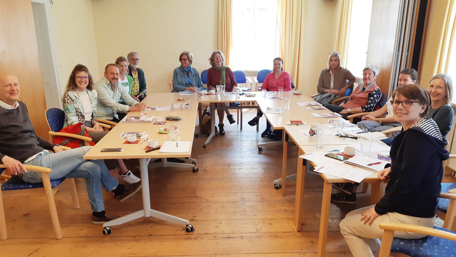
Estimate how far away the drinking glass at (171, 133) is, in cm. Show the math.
Endpoints: (170, 122), (171, 141)
Actual size: about 13.7 cm
Size in pixels = sqrt((171 - 170)^2 + (141 - 122)^2) = 19 px
Focal length: about 300 px
Distance = focal length * actual size / size in pixels = 300 * 13.7 / 19 = 216.3 cm
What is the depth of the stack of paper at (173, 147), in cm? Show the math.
Endpoints: (160, 147), (190, 146)
Actual size: about 21.1 cm
Size in pixels = sqrt((190 - 160)^2 + (147 - 146)^2) = 30 px
Distance = focal length * actual size / size in pixels = 300 * 21.1 / 30 = 211.0 cm
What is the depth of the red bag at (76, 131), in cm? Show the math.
Endpoints: (52, 142), (90, 136)
Actual size: about 34.0 cm
Size in pixels = sqrt((90 - 52)^2 + (142 - 136)^2) = 38 px
Distance = focal length * actual size / size in pixels = 300 * 34.0 / 38 = 268.4 cm
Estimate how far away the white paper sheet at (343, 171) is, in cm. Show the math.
Endpoints: (313, 170), (373, 173)
Actual size: about 34.7 cm
Size in pixels = sqrt((373 - 313)^2 + (173 - 170)^2) = 60 px
Distance = focal length * actual size / size in pixels = 300 * 34.7 / 60 = 173.5 cm
